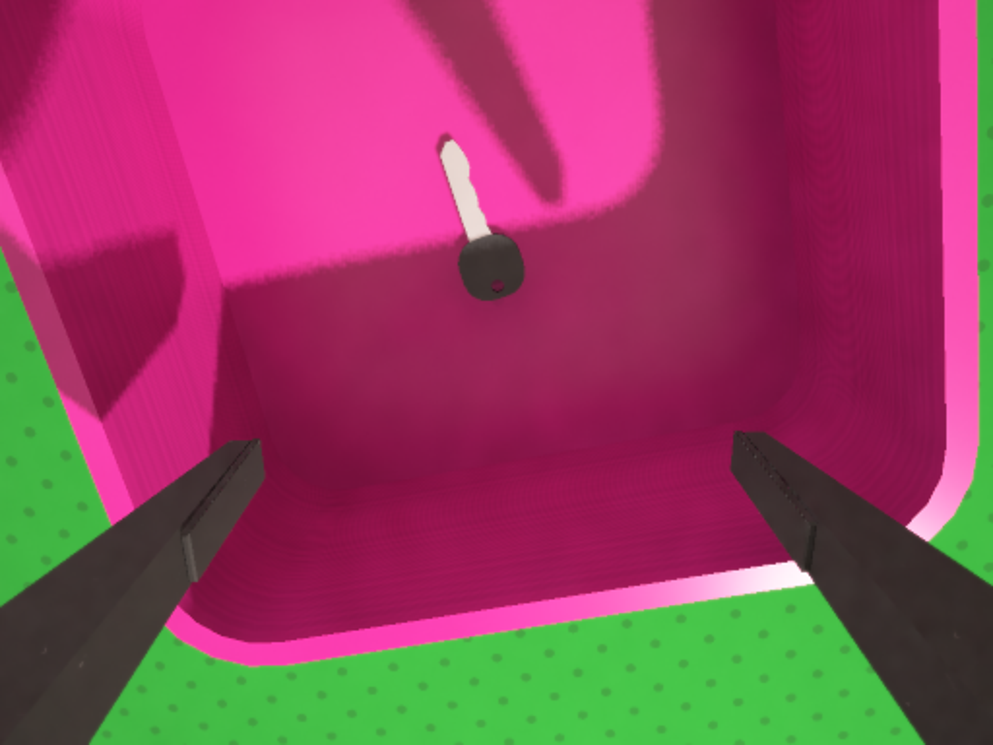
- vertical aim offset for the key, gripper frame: 0.04 m up
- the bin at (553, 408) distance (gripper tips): 0.07 m
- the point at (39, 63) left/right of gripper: left
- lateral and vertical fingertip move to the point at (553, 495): 0.02 m to the right / 0.03 m down
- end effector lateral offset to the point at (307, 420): 0.06 m to the left
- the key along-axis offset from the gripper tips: 0.06 m
